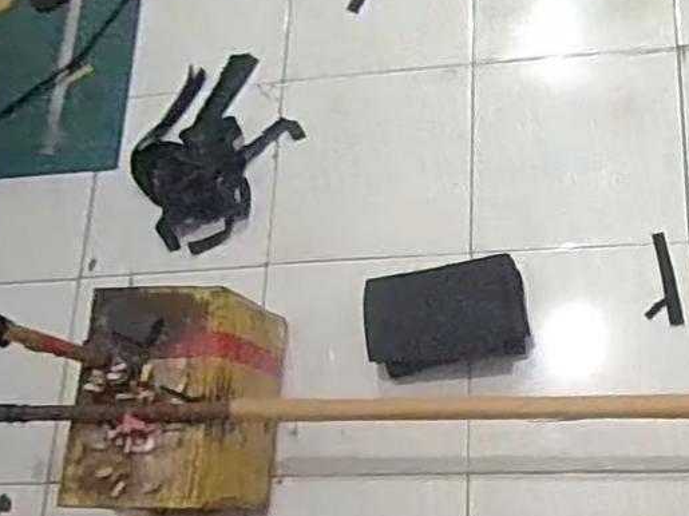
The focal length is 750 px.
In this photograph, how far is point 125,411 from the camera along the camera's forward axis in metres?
1.226

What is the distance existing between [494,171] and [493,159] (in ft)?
0.079

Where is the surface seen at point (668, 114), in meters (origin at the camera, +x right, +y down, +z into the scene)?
(0.594, -0.268, 1.313)

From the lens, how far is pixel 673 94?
1.318 meters

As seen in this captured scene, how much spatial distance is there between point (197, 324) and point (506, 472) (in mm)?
554

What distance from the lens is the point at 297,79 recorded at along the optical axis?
1.608 metres

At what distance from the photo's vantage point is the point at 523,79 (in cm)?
143.7

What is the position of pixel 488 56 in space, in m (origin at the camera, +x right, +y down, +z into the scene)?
(0.294, -0.402, 1.514)

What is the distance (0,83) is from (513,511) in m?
1.436

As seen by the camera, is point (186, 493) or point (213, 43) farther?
point (213, 43)

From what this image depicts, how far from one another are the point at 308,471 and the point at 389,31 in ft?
2.926

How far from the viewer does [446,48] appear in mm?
1565

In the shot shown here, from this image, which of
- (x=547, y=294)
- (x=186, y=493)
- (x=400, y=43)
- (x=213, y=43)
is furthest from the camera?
(x=213, y=43)

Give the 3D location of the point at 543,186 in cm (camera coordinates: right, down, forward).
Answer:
(37.0, -13.3, 136.2)

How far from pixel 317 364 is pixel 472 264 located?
399 mm

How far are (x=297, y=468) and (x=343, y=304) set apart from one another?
0.342 metres

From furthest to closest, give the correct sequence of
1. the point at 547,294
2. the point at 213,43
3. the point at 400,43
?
the point at 213,43 > the point at 400,43 > the point at 547,294

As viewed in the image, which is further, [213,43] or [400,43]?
[213,43]

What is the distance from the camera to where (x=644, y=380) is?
47.01 inches

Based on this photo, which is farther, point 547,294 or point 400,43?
point 400,43

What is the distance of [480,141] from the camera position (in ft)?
4.715

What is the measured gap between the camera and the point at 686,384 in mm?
1156

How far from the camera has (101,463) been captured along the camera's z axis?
1240mm
